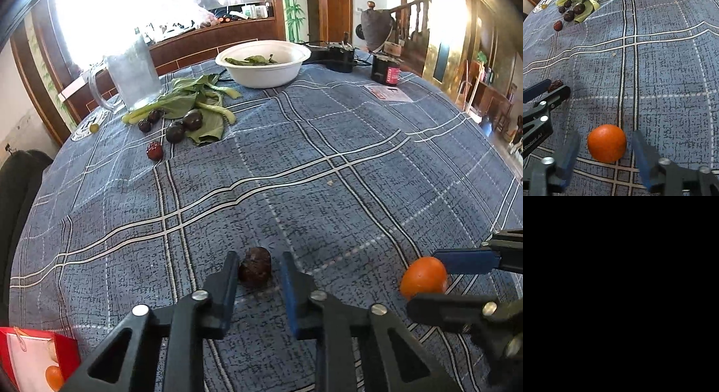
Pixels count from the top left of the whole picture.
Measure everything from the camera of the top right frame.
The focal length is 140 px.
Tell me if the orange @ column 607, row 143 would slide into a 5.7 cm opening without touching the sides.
Yes
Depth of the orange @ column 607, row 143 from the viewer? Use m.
0.10 m
